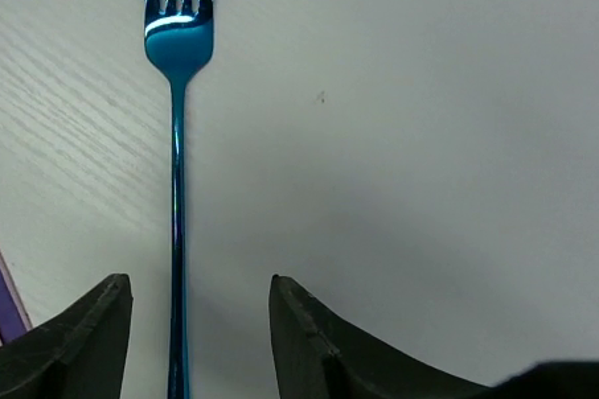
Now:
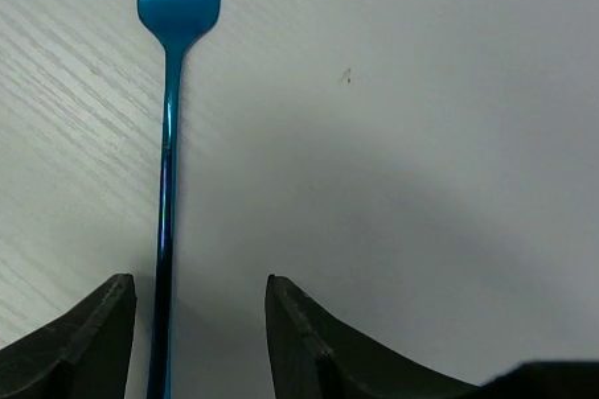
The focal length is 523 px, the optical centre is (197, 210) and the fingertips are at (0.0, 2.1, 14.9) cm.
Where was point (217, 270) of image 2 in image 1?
[223, 265]
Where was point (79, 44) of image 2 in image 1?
[98, 81]
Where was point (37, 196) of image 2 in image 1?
[67, 209]
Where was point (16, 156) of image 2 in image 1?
[48, 177]
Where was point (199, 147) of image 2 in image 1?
[202, 162]
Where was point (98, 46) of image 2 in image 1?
[113, 82]
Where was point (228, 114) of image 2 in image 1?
[225, 133]
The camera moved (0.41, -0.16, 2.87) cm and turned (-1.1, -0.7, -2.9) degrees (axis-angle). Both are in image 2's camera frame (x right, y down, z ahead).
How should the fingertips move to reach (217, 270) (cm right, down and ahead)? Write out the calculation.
In image 1: (223, 265)
Lens distortion: small
Without the rotation = (223, 265) rotated by (1.1, 0.7, 2.9) degrees = (227, 256)
Parallax in y = 256 - 270 = -14 px
Pixels from centre = 256 - 210 = 46 px
Depth = (focal length * move down - pixels from centre * move ahead) / parallax = (523 * (-0.16) - 46 * 2.87) / (-14) = (-83.68 - 132.02) / (-14) = -215.7 / (-14) = 15.4 cm
Right of the camera = (x - centre x) * depth / focal length = (217 - 197) * 15.4 / 523 = 0.6 cm
Down from the camera = (y - centre y) * depth / focal length = (270 - 210) * 15.4 / 523 = 1.8 cm
Offset = (right, down, depth) - fingertips = (0.6, 1.8, 15.4) - (0.0, 2.1, 14.9) = (0.6, -0.3, 0.5) cm
Would the fingertips close on that exact spot? maybe
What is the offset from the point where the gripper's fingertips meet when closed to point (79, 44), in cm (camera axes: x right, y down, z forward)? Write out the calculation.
In image 1: (98, 81)
Lens distortion: small
Without the rotation = (98, 81) rotated by (1.1, 0.7, 2.9) degrees = (111, 66)
Parallax in x = 111 - 79 = 32 px
Pixels from centre = 111 - 197 = -86 px
Depth = (focal length * move right - pixels from centre * move ahead) / parallax = (523 * 0.41 - (-86) * 2.87) / 32 = (214.43 - (-246.82)) / 32 = 461.25 / 32 = 14.4 cm
Right of the camera = (x - centre x) * depth / focal length = (79 - 197) * 14.4 / 523 = -3.2 cm
Down from the camera = (y - centre y) * depth / focal length = (44 - 210) * 14.4 / 523 = -4.6 cm
Offset = (right, down, depth) - fingertips = (-3.2, -4.6, 14.4) - (0.0, 2.1, 14.9) = (-3.2, -6.7, -0.5) cm
Would the fingertips close on that exact spot? no
